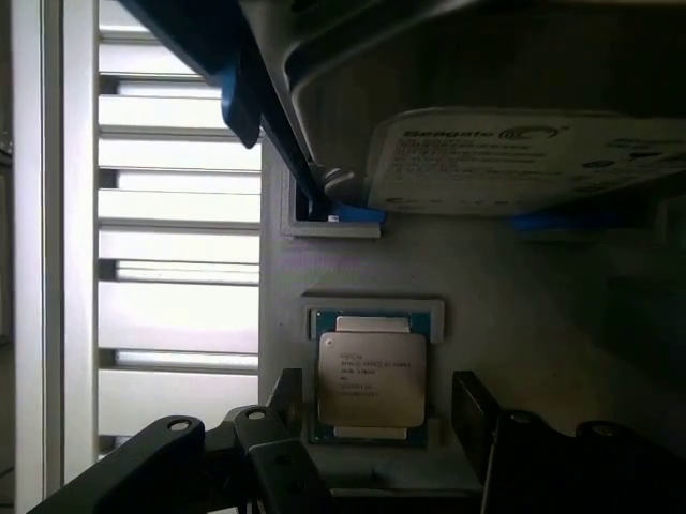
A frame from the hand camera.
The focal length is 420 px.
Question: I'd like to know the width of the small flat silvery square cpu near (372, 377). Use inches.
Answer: 1.7 in

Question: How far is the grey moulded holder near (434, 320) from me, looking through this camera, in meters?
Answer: 0.166 m

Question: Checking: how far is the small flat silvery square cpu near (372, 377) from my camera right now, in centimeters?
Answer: 16.4 cm

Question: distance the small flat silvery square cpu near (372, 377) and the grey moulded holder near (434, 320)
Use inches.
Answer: 1.3 in

